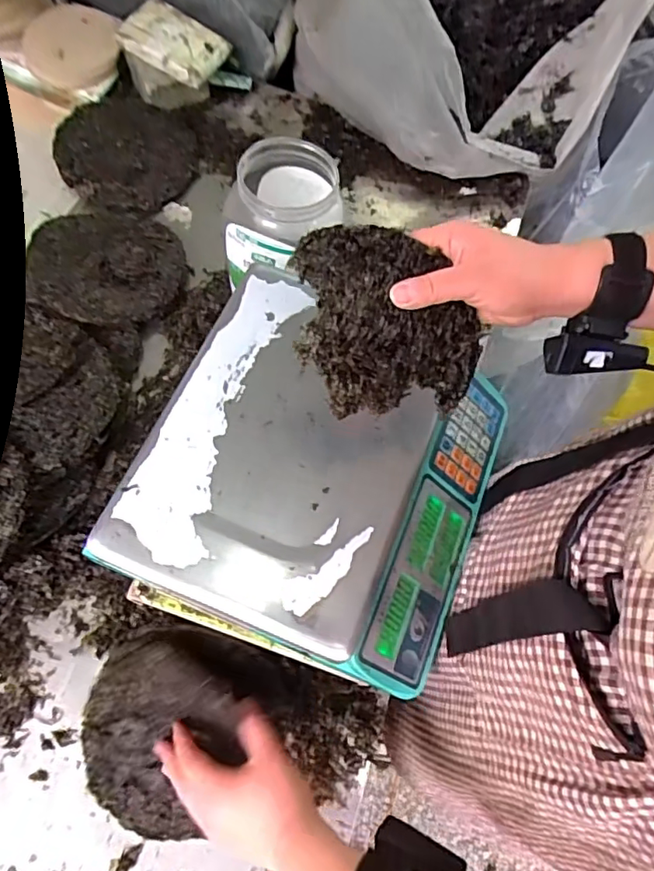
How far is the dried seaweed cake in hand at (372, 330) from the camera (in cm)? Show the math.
Endpoints: (384, 227), (384, 413)
Physical span: about 14.1 cm
Apparent span = 413 - 227 = 186 px
Focal length: about 570 px
Depth = focal length * physical span / apparent span = 570 * 14.1 / 186 = 43.2 cm
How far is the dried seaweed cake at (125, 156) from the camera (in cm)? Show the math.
Endpoints: (52, 153), (198, 153)
Physical span: about 22.0 cm
Apparent span = 198 - 52 = 146 px
Depth = focal length * physical span / apparent span = 570 * 22.0 / 146 = 85.9 cm
